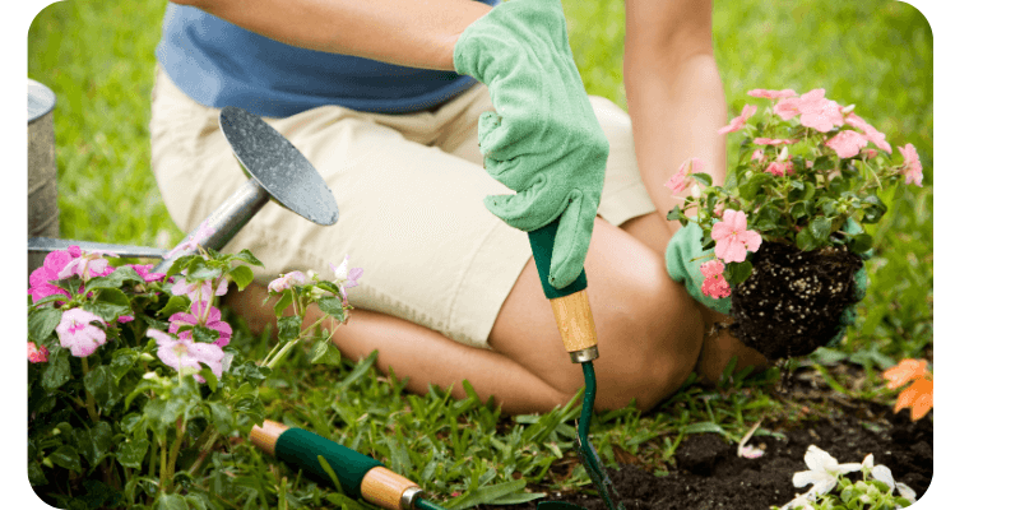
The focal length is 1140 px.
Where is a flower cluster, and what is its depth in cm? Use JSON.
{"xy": [791, 181], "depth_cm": 84.8}
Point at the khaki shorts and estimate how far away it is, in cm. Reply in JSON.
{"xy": [384, 202], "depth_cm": 97.4}
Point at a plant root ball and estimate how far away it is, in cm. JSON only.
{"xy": [793, 298], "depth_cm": 87.9}
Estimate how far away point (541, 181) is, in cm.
79.6
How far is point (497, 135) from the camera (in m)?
0.778
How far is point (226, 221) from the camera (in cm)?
86.5
